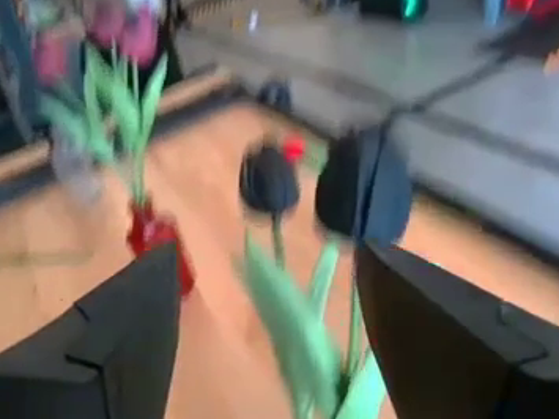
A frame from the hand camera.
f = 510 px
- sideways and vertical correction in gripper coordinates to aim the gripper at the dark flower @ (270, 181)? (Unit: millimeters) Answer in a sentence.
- The alignment correction needed for the dark flower @ (270, 181) in the gripper frame is 21 millimeters to the right and 45 millimeters down.
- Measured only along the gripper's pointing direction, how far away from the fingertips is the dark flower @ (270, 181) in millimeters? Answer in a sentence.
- The gripper's remaining advance to be level with the dark flower @ (270, 181) is 164 millimeters.
